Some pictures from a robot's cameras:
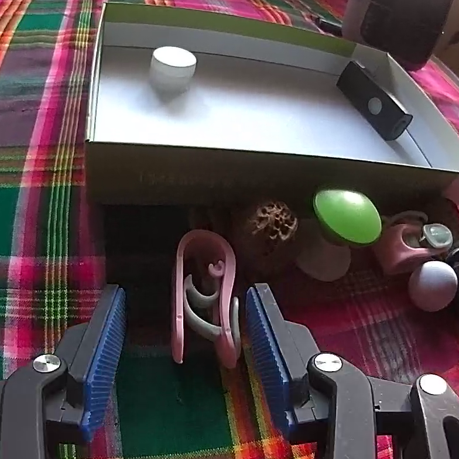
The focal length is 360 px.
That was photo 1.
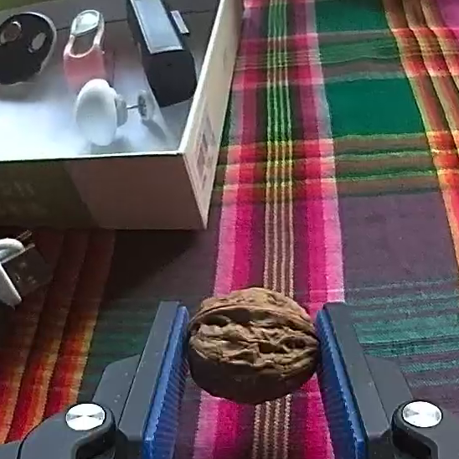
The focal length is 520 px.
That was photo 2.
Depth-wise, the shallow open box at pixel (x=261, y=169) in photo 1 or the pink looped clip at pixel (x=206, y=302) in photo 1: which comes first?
the pink looped clip
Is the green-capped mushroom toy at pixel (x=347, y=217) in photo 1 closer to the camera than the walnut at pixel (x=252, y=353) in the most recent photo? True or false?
false
